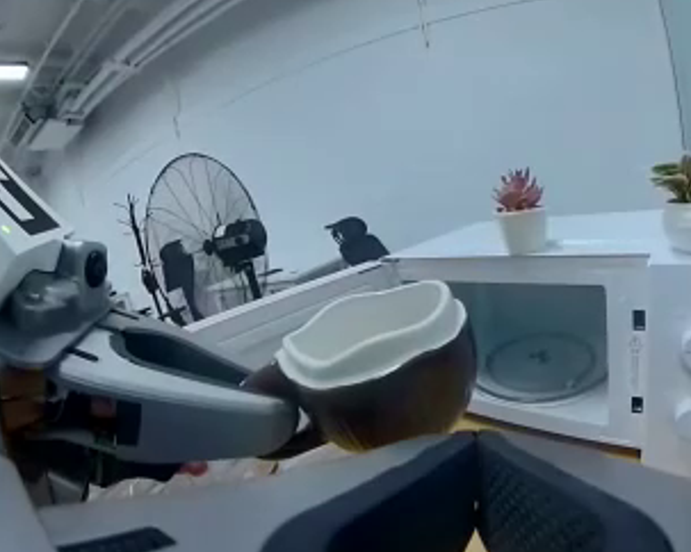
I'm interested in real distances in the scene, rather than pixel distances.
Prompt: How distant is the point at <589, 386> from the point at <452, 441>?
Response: Measured in 3D, the distance from the point at <452, 441> to the point at <589, 386> is 0.39 m.

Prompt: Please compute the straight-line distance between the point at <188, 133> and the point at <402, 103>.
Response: The distance of the point at <188, 133> from the point at <402, 103> is about 2.15 m.

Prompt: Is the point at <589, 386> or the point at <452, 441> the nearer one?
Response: Between the point at <589, 386> and the point at <452, 441>, the lens is nearest to the point at <452, 441>.

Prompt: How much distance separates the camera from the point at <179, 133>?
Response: In camera coordinates, the point at <179, 133> has a depth of 3.28 m.

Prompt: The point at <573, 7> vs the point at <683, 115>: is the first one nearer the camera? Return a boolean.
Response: False

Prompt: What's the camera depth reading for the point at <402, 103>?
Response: The camera is separated from the point at <402, 103> by 2.10 m.

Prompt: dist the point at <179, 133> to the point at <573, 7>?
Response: The 3D distance between the point at <179, 133> and the point at <573, 7> comes to 3.43 m.

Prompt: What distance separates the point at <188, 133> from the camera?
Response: The image puts the point at <188, 133> at a depth of 3.21 m.

